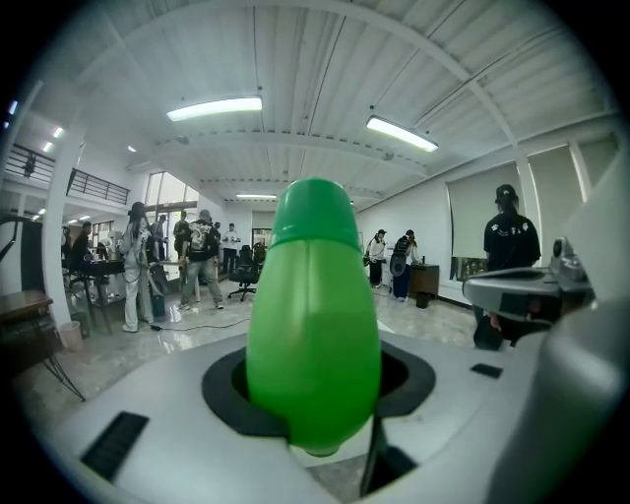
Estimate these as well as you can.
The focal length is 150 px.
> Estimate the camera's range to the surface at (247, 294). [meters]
3.14 metres.
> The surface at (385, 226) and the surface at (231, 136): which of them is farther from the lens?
The surface at (385, 226).
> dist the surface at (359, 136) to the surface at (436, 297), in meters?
approx 3.70 metres
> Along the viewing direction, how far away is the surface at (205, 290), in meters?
Looks like 3.10 metres.
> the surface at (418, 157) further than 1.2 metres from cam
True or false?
True.
